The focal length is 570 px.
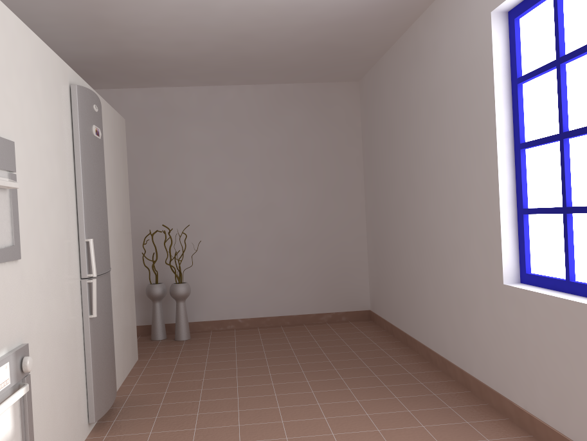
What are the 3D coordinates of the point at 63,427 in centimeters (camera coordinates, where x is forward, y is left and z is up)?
(264, 107, -97)

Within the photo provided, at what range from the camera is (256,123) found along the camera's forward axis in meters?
5.88

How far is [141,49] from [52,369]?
282 centimetres

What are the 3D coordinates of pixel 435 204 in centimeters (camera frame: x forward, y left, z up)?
(396, -98, 11)

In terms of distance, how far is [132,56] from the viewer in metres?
4.65

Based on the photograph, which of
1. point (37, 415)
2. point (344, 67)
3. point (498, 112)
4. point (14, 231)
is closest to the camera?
point (14, 231)

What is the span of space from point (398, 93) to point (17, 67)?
10.2ft

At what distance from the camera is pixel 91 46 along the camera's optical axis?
434cm

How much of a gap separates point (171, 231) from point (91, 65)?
177 cm

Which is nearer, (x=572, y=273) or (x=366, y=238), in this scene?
(x=572, y=273)

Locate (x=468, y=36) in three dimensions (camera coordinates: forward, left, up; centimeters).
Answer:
(331, -101, 106)

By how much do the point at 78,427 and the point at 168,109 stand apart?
3634mm

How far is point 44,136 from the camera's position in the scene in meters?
2.59

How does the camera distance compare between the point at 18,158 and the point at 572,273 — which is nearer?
the point at 18,158

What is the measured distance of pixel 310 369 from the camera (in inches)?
164

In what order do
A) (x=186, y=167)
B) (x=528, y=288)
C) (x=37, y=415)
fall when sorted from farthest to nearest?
(x=186, y=167), (x=528, y=288), (x=37, y=415)

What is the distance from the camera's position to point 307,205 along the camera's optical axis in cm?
594

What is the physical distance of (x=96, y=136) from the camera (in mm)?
3333

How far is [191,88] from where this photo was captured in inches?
229

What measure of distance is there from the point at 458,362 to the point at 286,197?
9.03 feet

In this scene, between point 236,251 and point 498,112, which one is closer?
point 498,112

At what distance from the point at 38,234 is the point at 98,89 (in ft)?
11.9

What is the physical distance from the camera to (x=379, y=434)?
2.89 meters
